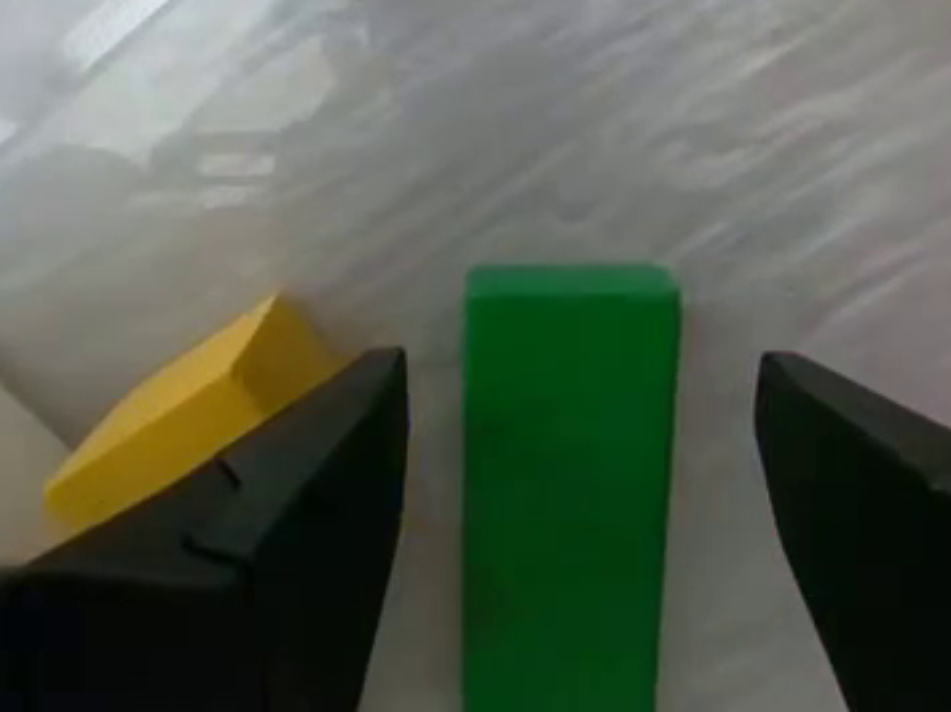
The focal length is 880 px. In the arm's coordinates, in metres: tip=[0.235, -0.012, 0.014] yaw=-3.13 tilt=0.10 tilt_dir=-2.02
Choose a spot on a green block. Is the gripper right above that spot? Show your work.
Green block: at (569, 424)
Going straight down, the gripper lands at: (587, 365)
Offset right in the picture ≈ -0.003 m
Offset up in the picture ≈ -0.009 m
Picture right, in the arm's axes = (cos(yaw), sin(yaw)) = (cos(-3.13), sin(-3.13)) = (-1.000, -0.012)
Picture up, in the arm's axes = (-sin(yaw), cos(yaw)) = (0.012, -1.000)
Move = offset right × picture right + offset up × picture up = -0.003 × (-1.000, -0.012) + (-0.009) × (0.012, -1.000) = (0.003, 0.009) m
New position = tip + move = (0.235, -0.012) + (0.003, 0.009) = (0.238, -0.003) m
Distance to move = √(0.003² + 0.009²) = 0.009 m
Lined up (within 0.02 m)? 0.009 < 0.02, so yes
